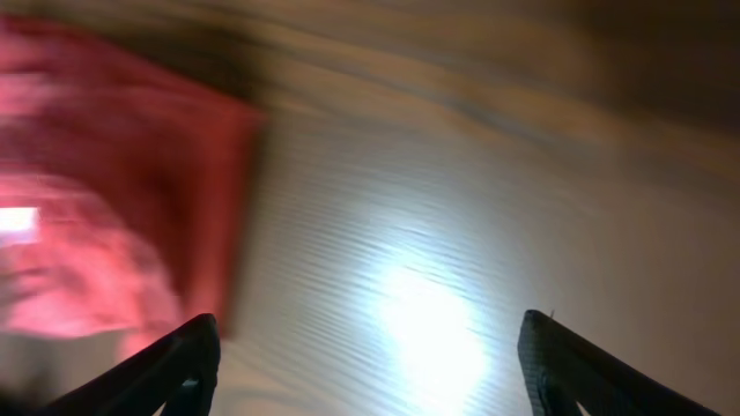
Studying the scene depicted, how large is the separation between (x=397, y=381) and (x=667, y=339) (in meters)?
0.128

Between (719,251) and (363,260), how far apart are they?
14.6 centimetres

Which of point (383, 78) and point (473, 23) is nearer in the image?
point (473, 23)

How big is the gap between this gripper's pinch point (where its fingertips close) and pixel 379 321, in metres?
0.113

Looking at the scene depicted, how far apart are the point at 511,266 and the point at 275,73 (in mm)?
150

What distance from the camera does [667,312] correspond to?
14.8 cm

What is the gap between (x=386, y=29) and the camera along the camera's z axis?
0.546ft

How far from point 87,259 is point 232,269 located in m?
0.081

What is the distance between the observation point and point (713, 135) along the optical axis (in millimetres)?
130

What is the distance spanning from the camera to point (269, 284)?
0.229 metres

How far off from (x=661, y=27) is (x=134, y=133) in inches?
10.40

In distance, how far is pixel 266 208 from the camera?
21.7 centimetres

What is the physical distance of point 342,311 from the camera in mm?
212

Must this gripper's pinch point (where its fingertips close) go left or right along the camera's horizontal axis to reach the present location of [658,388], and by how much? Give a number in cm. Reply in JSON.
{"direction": "right", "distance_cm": 4.6}

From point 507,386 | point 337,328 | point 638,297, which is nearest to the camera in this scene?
point 638,297

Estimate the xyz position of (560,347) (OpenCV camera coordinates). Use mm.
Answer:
(39, 29, 76)

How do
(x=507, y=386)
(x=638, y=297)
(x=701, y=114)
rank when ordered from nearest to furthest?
(x=701, y=114)
(x=638, y=297)
(x=507, y=386)

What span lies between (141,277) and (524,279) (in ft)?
0.674

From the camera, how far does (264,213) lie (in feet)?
0.717

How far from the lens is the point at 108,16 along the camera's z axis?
232mm

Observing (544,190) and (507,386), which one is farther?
(507,386)

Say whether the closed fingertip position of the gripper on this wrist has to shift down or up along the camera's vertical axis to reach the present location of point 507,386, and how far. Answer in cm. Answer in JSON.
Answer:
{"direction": "down", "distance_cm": 5.4}

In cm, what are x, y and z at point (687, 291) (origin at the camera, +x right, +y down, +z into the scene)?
(12.4, 3.3, 14.4)

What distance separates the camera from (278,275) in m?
0.225

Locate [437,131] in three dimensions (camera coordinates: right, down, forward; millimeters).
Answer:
(32, -34, 168)

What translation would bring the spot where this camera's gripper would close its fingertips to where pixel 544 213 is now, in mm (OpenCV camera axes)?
(75, -32, 64)

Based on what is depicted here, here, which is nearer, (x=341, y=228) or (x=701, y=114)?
(x=701, y=114)
